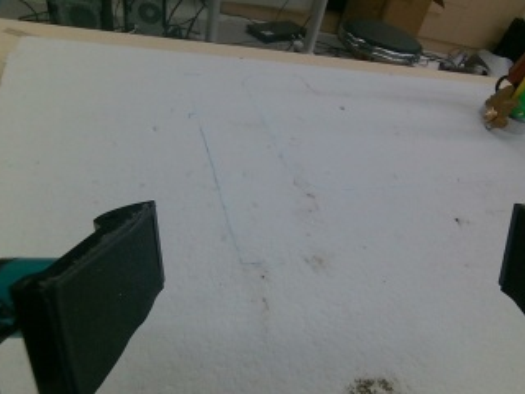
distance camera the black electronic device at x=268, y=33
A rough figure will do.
209cm
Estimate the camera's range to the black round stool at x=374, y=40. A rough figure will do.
122cm
